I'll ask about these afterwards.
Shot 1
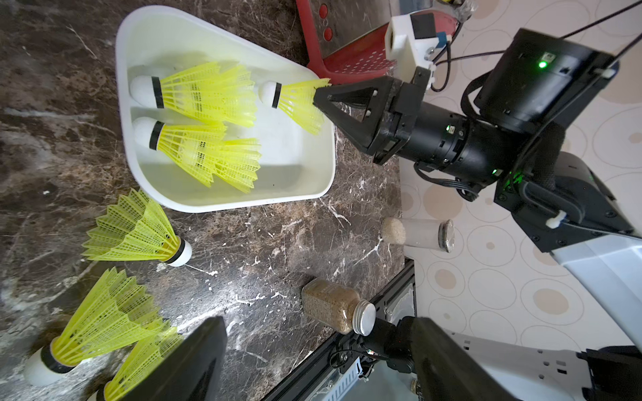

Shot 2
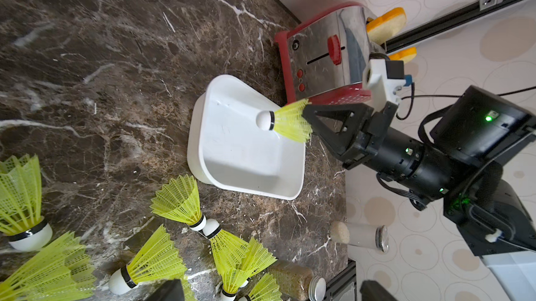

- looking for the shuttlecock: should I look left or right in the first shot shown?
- left
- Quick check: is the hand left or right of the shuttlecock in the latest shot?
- right
